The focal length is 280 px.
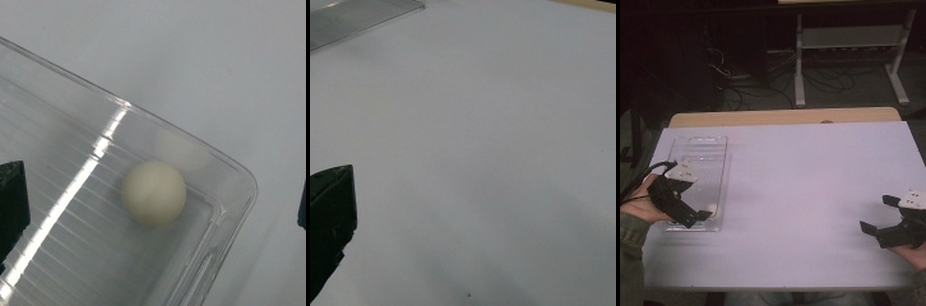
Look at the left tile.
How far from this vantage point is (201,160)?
8.36 inches

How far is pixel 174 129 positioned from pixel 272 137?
0.075 m

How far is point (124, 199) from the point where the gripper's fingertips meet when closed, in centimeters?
7.5

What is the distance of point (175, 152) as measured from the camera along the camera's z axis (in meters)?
0.215

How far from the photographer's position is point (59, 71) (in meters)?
0.240

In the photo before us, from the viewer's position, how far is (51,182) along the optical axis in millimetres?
210

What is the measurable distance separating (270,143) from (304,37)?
4.02 inches

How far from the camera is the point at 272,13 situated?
0.249 meters

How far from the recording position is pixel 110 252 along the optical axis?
0.193 m

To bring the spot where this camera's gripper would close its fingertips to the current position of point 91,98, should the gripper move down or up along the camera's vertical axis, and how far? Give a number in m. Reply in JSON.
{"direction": "up", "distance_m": 0.054}

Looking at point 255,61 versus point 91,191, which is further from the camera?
point 255,61

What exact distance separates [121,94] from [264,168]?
0.416ft

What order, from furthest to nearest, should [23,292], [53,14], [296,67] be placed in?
[53,14] → [296,67] → [23,292]

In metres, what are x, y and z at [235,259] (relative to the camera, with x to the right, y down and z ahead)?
(0.056, 0.073, 0.191)

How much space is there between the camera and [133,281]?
187 millimetres

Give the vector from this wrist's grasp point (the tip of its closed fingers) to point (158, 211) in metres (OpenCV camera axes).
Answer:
(0.000, 0.029, 0.061)

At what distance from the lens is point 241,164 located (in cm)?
21.0

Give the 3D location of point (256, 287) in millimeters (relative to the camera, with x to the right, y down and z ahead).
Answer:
(68, 89, 185)

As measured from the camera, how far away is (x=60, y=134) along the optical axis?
8.75 inches

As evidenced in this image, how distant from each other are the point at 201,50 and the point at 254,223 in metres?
0.148

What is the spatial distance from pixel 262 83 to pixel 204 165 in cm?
8.4

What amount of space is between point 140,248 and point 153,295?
0.102 ft

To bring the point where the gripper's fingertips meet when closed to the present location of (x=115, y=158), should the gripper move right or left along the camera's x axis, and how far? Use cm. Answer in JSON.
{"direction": "left", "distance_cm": 3.3}

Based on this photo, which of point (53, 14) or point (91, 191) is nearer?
point (91, 191)

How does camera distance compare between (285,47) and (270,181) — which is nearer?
(270,181)

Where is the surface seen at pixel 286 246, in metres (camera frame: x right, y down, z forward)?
(0.090, 0.064, 0.192)

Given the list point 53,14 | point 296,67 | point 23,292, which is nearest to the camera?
point 23,292
